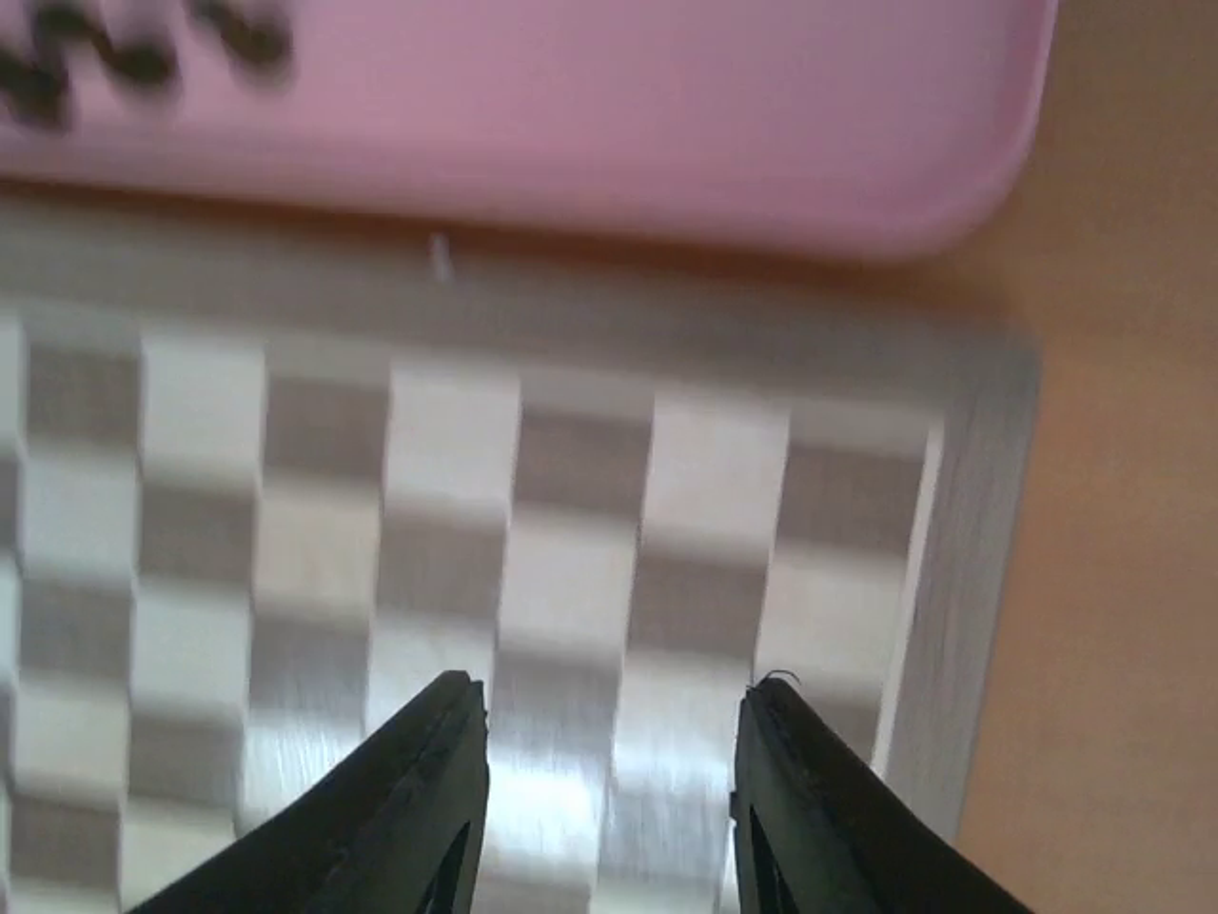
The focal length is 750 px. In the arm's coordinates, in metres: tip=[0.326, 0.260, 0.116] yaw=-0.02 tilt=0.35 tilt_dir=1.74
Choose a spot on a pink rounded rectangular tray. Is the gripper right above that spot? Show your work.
Pink rounded rectangular tray: pixel (861, 128)
Going straight down, the gripper lands at: (644, 565)
Error right in the image ≈ 0.051 m
Error up in the image ≈ 0.104 m
Image right, in the arm's axes = (cos(yaw), sin(yaw)) = (cos(-0.02), sin(-0.02)) = (1.000, -0.020)
Image up, in the arm's axes = (-sin(yaw), cos(yaw)) = (0.020, 1.000)
Move = error right × image right + error up × image up = 0.051 × (1.000, -0.020) + 0.104 × (0.020, 1.000) = (0.053, 0.103) m
Goal = tip + move = (0.326, 0.260) + (0.053, 0.103) = (0.379, 0.363) m
Length of the move = √(0.053² + 0.103²) = 0.116 m
Lined up (within 0.02 m)? 0.116 ≥ 0.02, so no
